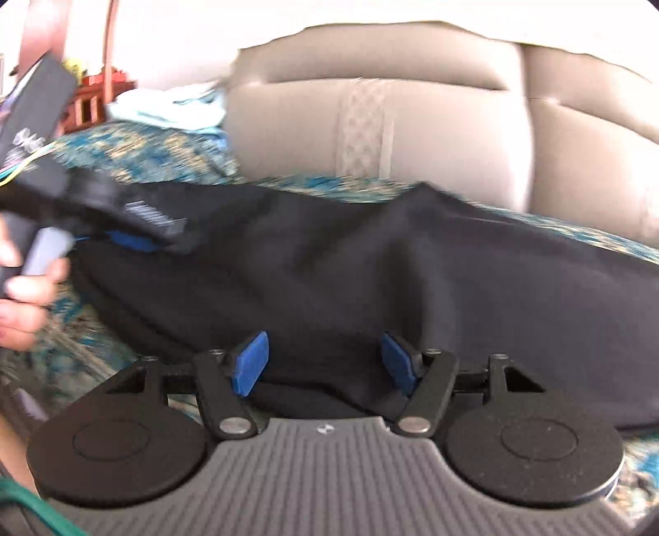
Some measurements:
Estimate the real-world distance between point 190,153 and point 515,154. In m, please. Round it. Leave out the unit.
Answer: 0.65
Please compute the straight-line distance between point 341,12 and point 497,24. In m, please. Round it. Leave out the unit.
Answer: 0.36
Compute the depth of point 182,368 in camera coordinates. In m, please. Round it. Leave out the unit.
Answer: 0.08
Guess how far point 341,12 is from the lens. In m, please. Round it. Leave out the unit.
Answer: 0.52
